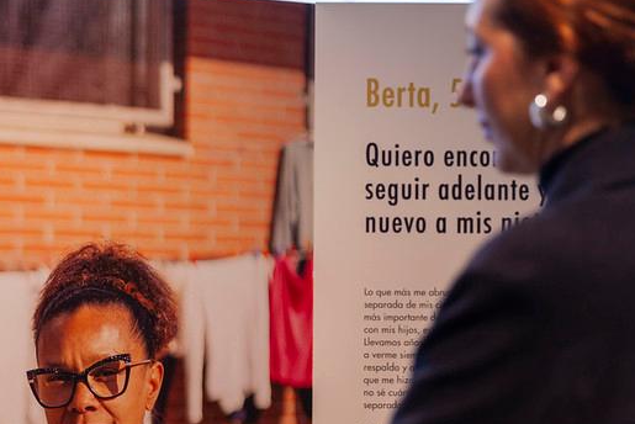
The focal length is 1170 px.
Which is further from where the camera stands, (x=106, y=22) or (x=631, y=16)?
(x=106, y=22)

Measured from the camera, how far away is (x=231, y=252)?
2.94m

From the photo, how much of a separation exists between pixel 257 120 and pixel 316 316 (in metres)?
0.53

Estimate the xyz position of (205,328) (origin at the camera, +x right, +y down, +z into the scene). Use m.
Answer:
(-0.28, 0.29, 2.92)

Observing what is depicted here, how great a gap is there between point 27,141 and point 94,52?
0.88 ft

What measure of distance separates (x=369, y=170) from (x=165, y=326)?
26.3 inches

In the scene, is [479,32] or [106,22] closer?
[479,32]

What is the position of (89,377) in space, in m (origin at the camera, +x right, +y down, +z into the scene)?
(-0.54, 0.39, 2.77)

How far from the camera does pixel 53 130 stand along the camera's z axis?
2799mm

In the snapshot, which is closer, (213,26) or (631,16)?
(631,16)

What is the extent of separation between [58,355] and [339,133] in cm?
91

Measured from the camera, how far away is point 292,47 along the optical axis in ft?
9.87

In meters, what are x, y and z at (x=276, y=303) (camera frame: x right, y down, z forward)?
(-0.10, 0.23, 2.99)

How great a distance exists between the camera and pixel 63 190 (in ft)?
9.21

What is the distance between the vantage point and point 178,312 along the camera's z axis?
114 inches

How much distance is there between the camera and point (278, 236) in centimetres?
299

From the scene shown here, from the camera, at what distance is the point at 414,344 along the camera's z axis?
10.0 ft

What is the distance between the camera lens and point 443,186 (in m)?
3.08

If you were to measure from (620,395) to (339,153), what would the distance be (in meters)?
2.18

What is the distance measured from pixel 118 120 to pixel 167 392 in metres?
0.68

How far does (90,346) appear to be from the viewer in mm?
2781
